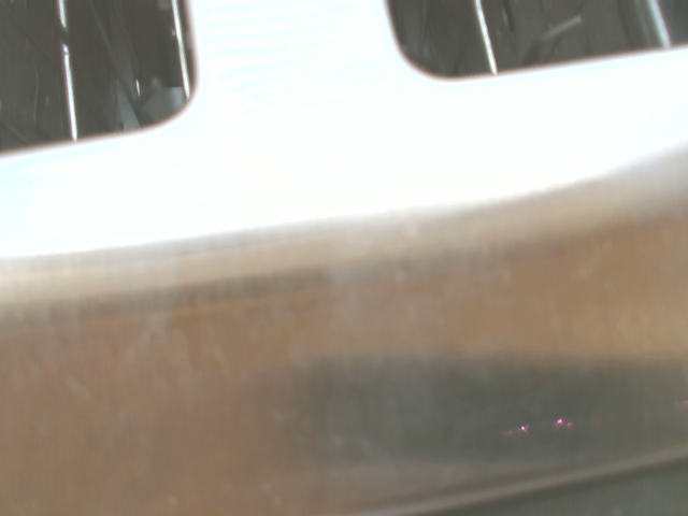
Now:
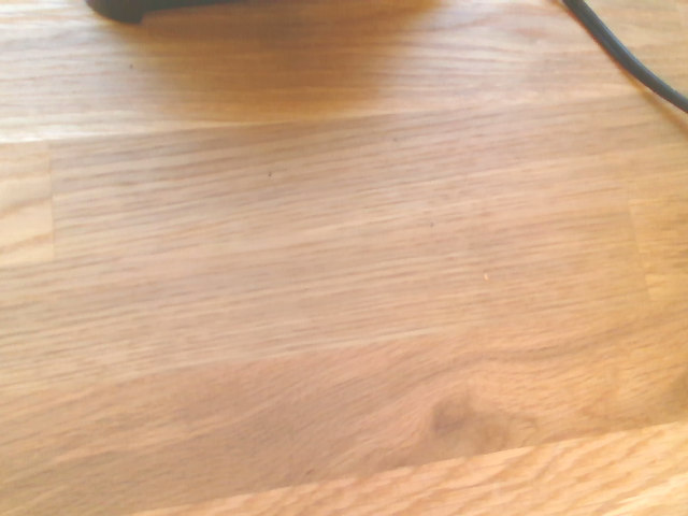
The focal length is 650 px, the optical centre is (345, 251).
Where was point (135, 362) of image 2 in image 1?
out of view
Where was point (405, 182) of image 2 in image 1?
out of view
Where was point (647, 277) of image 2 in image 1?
out of view
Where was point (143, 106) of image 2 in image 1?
out of view
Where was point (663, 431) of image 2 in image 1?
out of view
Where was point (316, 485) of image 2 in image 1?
out of view
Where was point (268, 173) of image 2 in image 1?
out of view
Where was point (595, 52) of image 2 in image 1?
out of view
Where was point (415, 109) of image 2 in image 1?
out of view
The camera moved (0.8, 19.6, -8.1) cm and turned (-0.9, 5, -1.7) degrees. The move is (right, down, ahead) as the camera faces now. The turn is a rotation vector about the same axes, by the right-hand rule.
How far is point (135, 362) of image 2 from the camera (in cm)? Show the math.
Match in image 1: out of view, so can't triangulate
Depth by eye ≈ 25.2 cm
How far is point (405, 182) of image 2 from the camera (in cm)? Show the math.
Match in image 1: out of view, so can't triangulate
Depth by eye ≈ 28.2 cm
